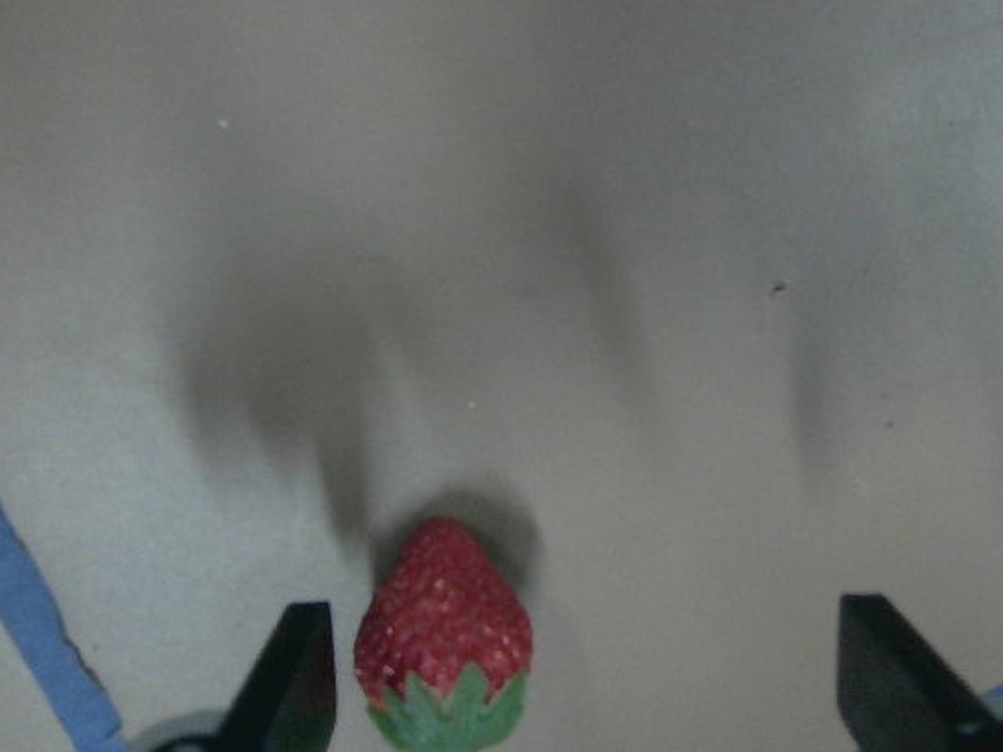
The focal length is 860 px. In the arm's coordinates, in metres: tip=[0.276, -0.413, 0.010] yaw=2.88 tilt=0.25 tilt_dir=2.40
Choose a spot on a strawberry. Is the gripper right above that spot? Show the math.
Strawberry: pixel (445, 636)
Going straight down, the gripper lands at: (554, 571)
Error right in the picture ≈ -0.027 m
Error up in the picture ≈ 0.006 m, after correcting for the viewing angle (in raw pixels, the point is below the landing spot)
Picture right, in the arm's axes = (cos(yaw), sin(yaw)) = (cos(2.88), sin(2.88)) = (-0.966, 0.259)
Picture up, in the arm's axes = (-sin(yaw), cos(yaw)) = (-0.259, -0.966)
Move = error right × picture right + error up × picture up = -0.027 × (-0.966, 0.259) + 0.006 × (-0.259, -0.966) = (0.025, -0.013) m
Target = tip + move = (0.276, -0.413) + (0.025, -0.013) = (0.301, -0.426) m
Distance to move = √(0.025² + (-0.013)²) = 0.028 m
Lined up (within 0.02 m)? 0.028 ≥ 0.02, so no
